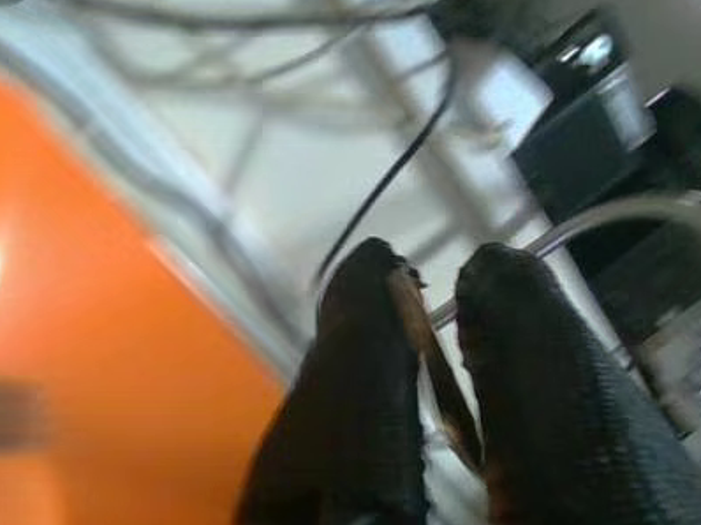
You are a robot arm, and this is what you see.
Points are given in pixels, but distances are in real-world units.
(1) Can you measure the spot at pixel (240, 353) to the spot at pixel (284, 259)? Round it. Tell me briefly.
Solution: About 14 inches, straight-line.
(2) Find the distance between the spot at pixel (141, 289) and the camera. Round it. Tell me briefly.
Solution: About 10 inches from the camera.
(3) what is distance between the spot at pixel (171, 353) and the spot at pixel (442, 171)
Round it. Tell me briefly.
Solution: My estimate is 15 inches.
(4) Looking at this photo, what's the depth of the spot at pixel (442, 171)? Round it. Tell me briefly.
Solution: About 24 inches from the camera.
(5) What's the as-the-crow-flies distance from the spot at pixel (141, 289) to the spot at pixel (80, 351)? Round it. Tell me briefly.
Solution: approx 1 inch
(6) Please report the distance between the lens and the spot at pixel (284, 259). Round it. Tell me briefly.
Solution: 24 inches or so.
